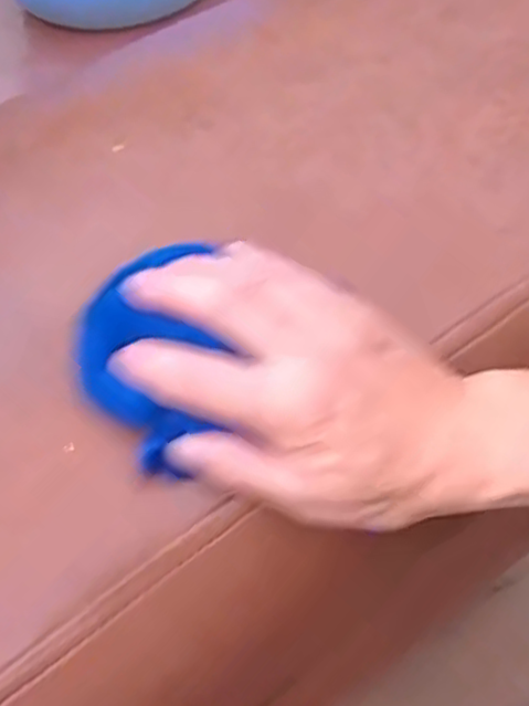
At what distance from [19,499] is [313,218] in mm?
195

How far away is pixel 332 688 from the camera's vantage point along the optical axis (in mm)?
799

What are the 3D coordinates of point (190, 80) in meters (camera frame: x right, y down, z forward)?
(-0.049, -0.182, 0.514)

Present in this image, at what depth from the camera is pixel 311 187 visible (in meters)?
0.414

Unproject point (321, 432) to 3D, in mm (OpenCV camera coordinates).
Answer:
(23, 31, 308)

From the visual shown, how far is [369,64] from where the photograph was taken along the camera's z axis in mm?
499

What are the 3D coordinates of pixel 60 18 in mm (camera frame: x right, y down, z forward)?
(-217, -356, 820)

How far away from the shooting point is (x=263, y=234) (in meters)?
0.395

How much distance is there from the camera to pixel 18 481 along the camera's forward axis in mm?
337

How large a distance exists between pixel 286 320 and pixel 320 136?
6.51 inches

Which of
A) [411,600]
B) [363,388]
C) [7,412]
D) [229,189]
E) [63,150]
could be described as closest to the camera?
[363,388]

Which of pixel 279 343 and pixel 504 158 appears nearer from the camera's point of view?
pixel 279 343

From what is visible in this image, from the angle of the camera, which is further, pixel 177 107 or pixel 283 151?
pixel 177 107

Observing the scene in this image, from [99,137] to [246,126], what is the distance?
9.2 centimetres

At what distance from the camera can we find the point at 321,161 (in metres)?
0.428

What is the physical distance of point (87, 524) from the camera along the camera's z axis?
1.084ft

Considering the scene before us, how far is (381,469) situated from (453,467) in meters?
0.030

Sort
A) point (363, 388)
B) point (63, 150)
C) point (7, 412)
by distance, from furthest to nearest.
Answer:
point (63, 150) > point (7, 412) > point (363, 388)

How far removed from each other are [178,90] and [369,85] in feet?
0.412

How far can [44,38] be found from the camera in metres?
0.832

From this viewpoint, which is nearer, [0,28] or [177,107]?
[177,107]

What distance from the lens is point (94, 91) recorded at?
0.539 meters
